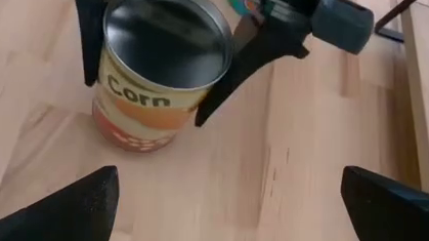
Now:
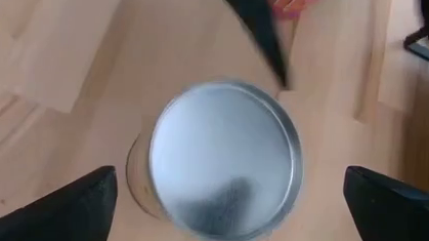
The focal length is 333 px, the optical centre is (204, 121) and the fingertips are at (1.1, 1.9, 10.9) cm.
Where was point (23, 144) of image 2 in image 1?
[60, 143]
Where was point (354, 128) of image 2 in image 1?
[343, 104]
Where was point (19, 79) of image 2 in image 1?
[52, 92]
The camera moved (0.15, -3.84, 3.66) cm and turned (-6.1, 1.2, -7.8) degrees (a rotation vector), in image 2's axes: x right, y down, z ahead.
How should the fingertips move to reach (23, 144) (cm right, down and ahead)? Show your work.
Same point in image 1: (60, 143)
Lens distortion: small
Corrected for the turn = (60, 143) rotated by (6.1, -1.2, 7.8) degrees = (52, 87)
Parallax in y = 87 - 144 = -57 px
Pixels from centre = 87 - 121 = -34 px
Depth = (focal length * move down - pixels from centre * move ahead) / parallax = (333 * (-3.84) - (-34) * 3.66) / (-57) = (-1278.72 - (-124.44)) / (-57) = -1154.28 / (-57) = 20.3 cm
Right of the camera = (x - centre x) * depth / focal length = (23 - 204) * 20.3 / 333 = -11.0 cm
Down from the camera = (y - centre y) * depth / focal length = (144 - 121) * 20.3 / 333 = 1.4 cm
From the fingertips = (right, down, depth) - fingertips = (-11.0, 1.4, 20.3) - (1.1, 1.9, 10.9) = (-12.1, -0.5, 9.4) cm
Between the fingers? no
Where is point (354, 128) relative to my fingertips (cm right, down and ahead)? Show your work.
Same point in image 1: (343, 104)
Lens distortion: small
Corrected for the turn = (343, 104) rotated by (6.1, -1.2, 7.8) degrees = (339, 87)
Parallax in y = 87 - 128 = -41 px
Pixels from centre = 87 - 121 = -34 px
Depth = (focal length * move down - pixels from centre * move ahead) / parallax = (333 * (-3.84) - (-34) * 3.66) / (-41) = (-1278.72 - (-124.44)) / (-41) = -1154.28 / (-41) = 28.2 cm
Right of the camera ≈ 12.9 cm
Down from the camera ≈ 0.6 cm
From the fingertips = (right, down, depth) - fingertips = (12.9, 0.6, 28.2) - (1.1, 1.9, 10.9) = (11.8, -1.3, 17.3) cm
Between the fingers? no
